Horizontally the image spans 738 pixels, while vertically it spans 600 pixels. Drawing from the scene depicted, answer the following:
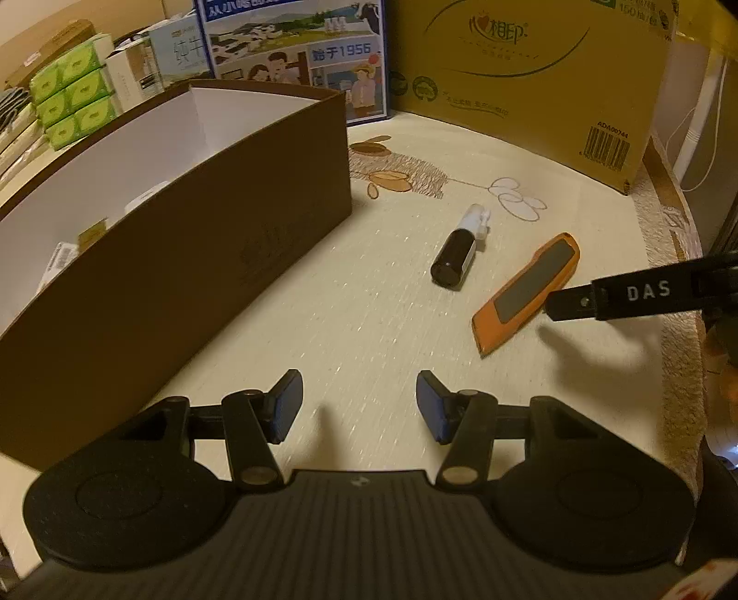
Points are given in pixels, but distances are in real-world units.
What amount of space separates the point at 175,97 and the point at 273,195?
0.830 ft

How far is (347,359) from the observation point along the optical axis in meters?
0.22

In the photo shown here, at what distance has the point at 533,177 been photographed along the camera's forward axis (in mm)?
349

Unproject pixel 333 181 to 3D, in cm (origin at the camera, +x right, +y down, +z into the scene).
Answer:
(-2.1, -9.0, 26.8)

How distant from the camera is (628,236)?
0.937 ft

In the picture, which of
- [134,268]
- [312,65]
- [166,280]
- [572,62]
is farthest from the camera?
[312,65]

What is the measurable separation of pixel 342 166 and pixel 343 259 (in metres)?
0.08

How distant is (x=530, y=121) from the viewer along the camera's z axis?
1.173ft

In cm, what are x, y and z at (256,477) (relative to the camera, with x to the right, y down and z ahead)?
(-2.1, 3.7, 6.1)

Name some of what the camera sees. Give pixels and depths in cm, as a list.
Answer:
- white cap (473, 219): 27.3 cm
- orange utility knife (530, 296): 22.6 cm
- blue milk carton box (295, 55): 33.9 cm
- brown open box (185, 249): 18.1 cm
- yellow cardboard carton (530, 77): 31.4 cm

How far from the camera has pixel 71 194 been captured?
267mm

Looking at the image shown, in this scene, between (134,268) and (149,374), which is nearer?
(134,268)

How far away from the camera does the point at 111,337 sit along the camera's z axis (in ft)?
0.52

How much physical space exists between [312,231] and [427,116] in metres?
0.31

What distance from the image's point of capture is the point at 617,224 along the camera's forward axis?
0.30 meters

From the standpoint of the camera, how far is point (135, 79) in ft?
1.73

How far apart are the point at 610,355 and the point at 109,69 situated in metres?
1.03

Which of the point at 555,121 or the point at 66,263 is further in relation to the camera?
the point at 555,121
